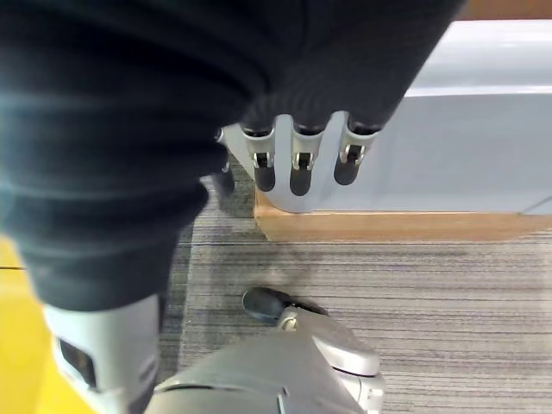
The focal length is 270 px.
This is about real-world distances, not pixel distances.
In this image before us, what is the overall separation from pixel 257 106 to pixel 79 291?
75 millimetres

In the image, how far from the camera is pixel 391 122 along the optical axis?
20.8 cm

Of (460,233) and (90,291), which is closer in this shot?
(90,291)

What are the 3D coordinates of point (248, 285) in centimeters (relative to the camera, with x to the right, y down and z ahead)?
(-2.9, 14.1, 58.6)

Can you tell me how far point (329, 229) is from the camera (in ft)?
1.631

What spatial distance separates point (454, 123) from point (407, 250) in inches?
15.92

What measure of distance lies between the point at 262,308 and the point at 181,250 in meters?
0.237

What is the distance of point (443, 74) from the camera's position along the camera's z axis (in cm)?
16.4

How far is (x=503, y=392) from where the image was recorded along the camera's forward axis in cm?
48.3

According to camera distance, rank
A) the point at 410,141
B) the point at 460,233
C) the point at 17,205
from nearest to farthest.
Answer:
1. the point at 17,205
2. the point at 410,141
3. the point at 460,233

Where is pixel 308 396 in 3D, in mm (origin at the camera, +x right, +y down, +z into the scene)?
(21, 80, 123)

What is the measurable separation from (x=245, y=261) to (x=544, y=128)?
19.52 inches

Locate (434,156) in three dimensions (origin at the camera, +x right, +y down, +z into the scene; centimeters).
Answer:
(15.7, -5.8, 24.9)

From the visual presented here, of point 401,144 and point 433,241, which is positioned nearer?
point 401,144

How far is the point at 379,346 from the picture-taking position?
52.6 cm

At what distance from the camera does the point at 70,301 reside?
0.205ft

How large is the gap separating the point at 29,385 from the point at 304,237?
19.98 inches

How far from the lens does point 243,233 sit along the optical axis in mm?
611

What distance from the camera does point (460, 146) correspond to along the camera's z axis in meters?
0.231

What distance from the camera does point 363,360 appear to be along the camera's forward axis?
10.72 inches

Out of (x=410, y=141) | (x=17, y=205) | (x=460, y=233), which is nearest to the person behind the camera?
(x=17, y=205)

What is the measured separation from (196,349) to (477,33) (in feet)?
2.052

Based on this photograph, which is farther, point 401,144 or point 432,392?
point 432,392
